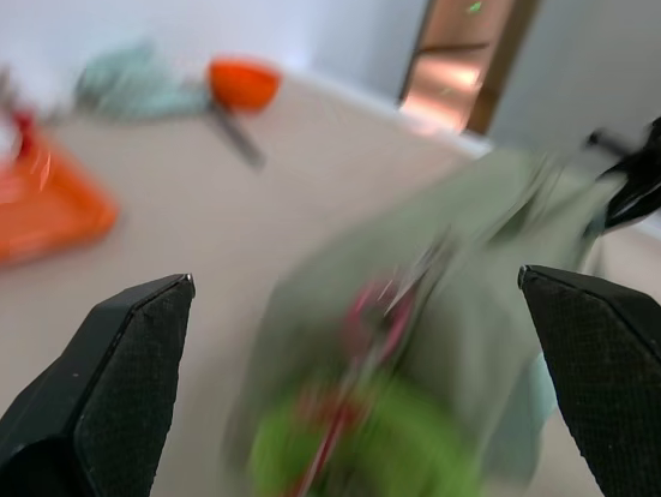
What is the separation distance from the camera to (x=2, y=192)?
38.9 centimetres

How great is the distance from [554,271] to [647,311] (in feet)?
0.082

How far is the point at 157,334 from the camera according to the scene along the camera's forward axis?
82mm

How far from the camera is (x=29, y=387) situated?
0.207ft

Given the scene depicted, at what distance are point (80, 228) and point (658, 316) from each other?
0.379 m

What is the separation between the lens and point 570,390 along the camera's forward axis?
0.085 meters

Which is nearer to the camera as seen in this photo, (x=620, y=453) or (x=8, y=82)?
(x=620, y=453)

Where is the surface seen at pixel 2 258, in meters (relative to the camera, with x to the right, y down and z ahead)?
(-0.232, 0.007, 0.324)

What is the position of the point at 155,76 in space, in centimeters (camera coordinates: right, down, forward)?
(-21.8, -21.5, 58.5)

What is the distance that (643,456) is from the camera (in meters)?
0.066

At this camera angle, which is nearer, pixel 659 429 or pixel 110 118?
pixel 659 429

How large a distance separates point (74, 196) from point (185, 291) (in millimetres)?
353

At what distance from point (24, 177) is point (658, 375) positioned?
1.554 feet

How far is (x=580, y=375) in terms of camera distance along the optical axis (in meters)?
0.082

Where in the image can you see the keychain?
(365, 460)

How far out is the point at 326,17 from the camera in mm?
899

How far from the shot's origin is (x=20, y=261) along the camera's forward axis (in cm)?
33.3

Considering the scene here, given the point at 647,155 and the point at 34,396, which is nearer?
the point at 34,396
